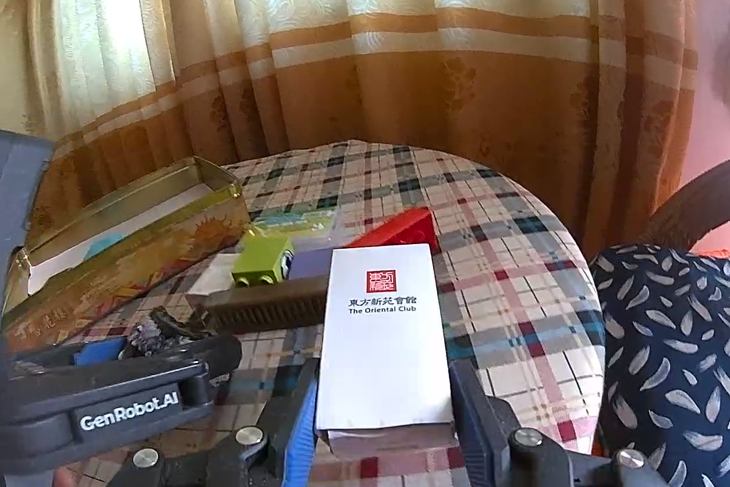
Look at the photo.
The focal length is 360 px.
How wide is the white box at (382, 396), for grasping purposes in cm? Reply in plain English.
I'd say 4.0 centimeters.
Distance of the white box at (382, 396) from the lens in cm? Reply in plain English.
Approximately 10.1 centimeters.
